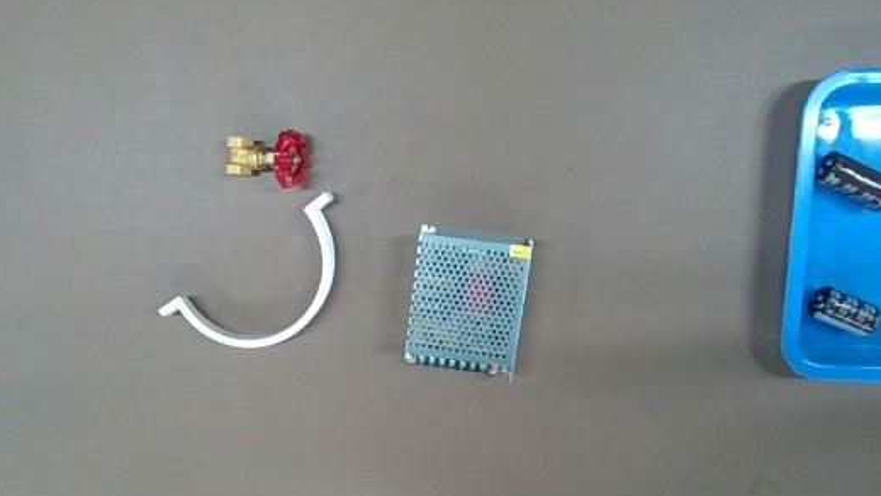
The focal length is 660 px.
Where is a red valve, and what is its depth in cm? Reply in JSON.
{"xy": [292, 146], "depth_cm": 58.0}
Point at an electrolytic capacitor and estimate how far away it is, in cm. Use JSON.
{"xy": [832, 306], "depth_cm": 56.9}
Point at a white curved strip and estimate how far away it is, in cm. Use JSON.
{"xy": [182, 306], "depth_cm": 62.5}
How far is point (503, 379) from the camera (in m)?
0.630
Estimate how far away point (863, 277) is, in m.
0.586
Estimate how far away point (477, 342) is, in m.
0.593
